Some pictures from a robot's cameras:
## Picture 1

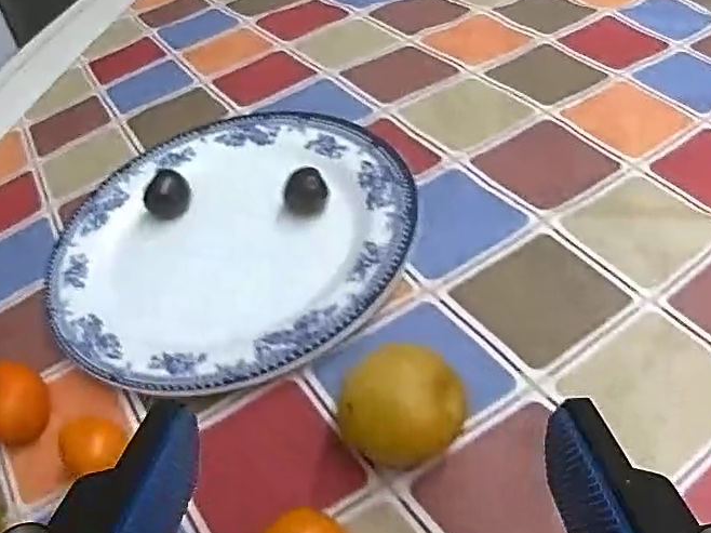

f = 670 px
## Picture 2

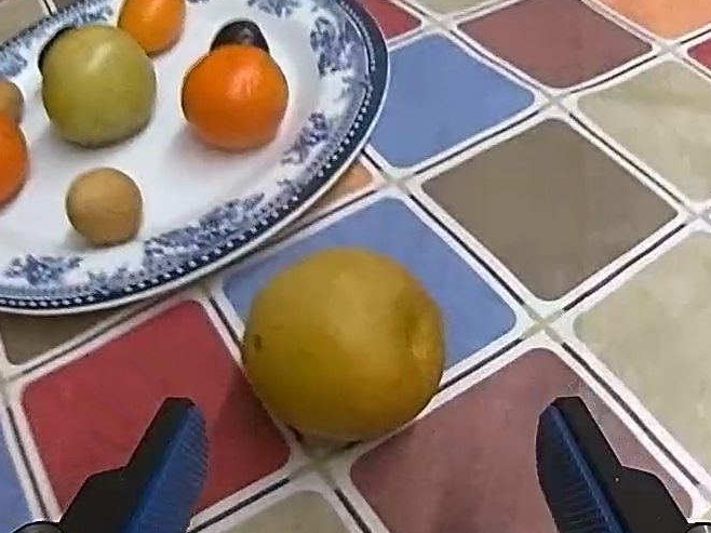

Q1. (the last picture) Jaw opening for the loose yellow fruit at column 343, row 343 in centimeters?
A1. 5 cm

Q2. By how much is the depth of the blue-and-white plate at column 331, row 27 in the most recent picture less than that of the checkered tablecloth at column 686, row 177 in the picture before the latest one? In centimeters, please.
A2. 8 cm

